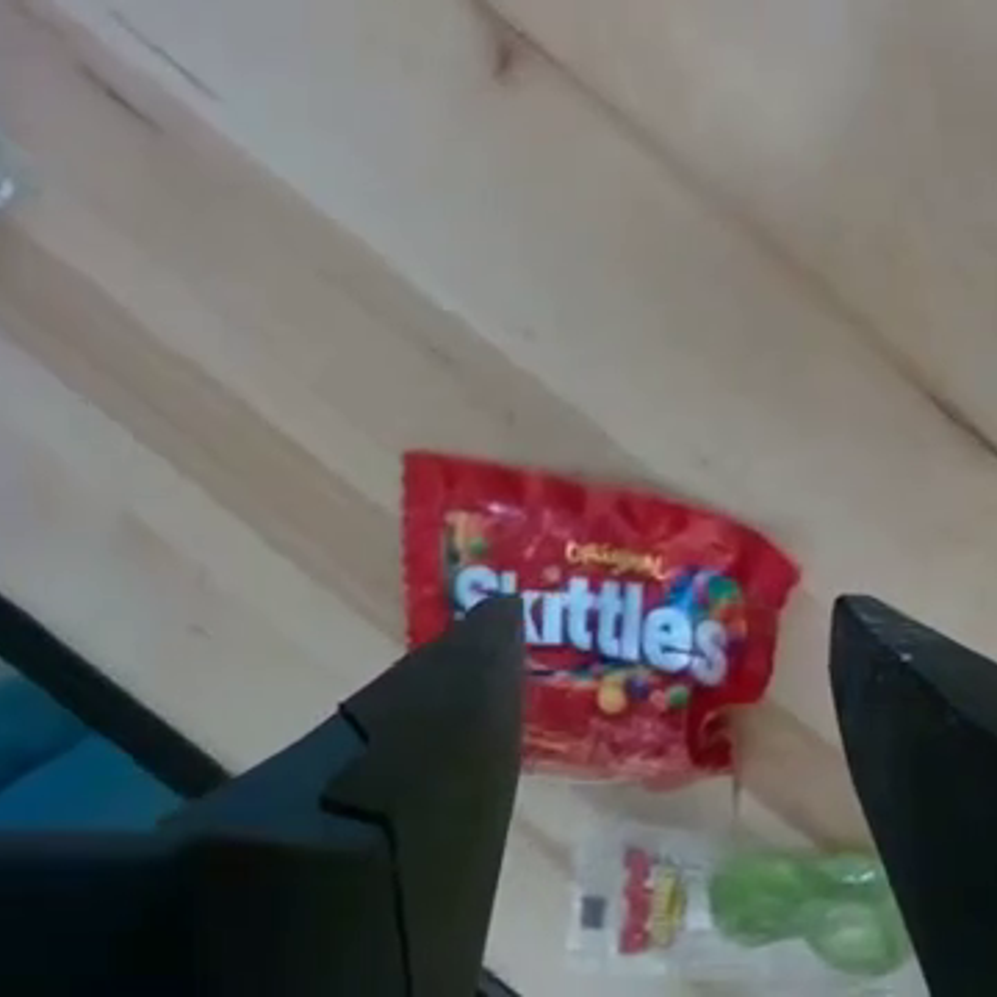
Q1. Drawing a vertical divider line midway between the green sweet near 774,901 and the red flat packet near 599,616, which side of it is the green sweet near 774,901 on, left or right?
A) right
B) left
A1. A)

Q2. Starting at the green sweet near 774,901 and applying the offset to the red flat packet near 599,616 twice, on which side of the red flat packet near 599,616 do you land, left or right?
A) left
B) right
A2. A)

